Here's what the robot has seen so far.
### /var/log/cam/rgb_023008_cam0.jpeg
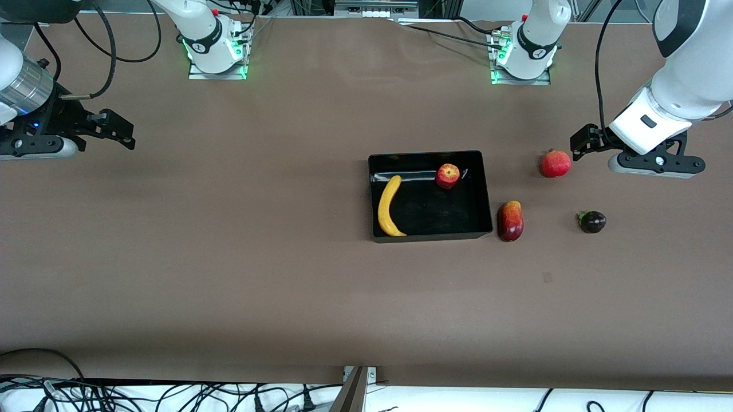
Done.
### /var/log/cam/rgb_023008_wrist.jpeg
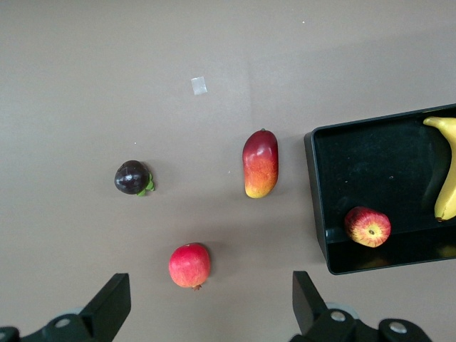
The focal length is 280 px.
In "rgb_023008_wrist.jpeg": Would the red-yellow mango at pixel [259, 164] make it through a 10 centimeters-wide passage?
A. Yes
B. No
A
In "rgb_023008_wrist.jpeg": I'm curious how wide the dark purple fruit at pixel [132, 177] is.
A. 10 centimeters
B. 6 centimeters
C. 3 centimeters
B
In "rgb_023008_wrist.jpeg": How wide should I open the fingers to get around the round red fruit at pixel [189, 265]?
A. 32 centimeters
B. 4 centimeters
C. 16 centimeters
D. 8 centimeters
D
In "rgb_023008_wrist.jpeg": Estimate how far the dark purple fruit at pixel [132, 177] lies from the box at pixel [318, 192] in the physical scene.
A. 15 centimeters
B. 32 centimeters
B
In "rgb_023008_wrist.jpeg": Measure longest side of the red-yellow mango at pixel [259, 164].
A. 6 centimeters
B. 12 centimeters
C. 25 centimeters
B
